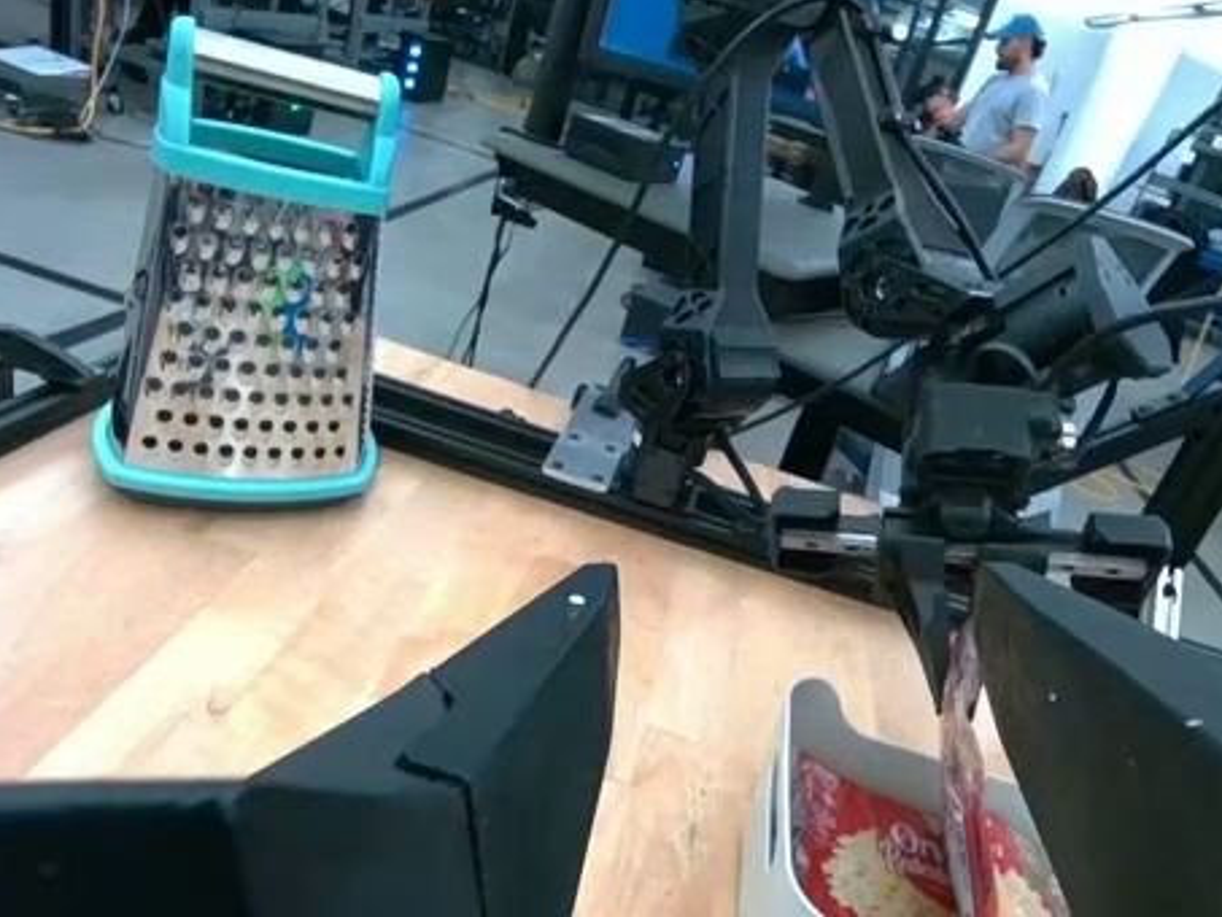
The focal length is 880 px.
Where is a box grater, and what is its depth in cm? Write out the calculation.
Pixel: (236, 419)
Edge pixels: (224, 502), (309, 59)
Apparent size = √((309 - 224)² + (502 - 59)²) = 451 px
True size ≈ 24.9 cm
Distance from the camera = focal length × true size / apparent size = 880 × 24.9 / 451 = 48.6 cm
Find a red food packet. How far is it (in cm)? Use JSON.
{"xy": [872, 850], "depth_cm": 37.8}
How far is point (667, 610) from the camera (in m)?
0.57
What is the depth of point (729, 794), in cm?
44.7
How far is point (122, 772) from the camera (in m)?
0.35
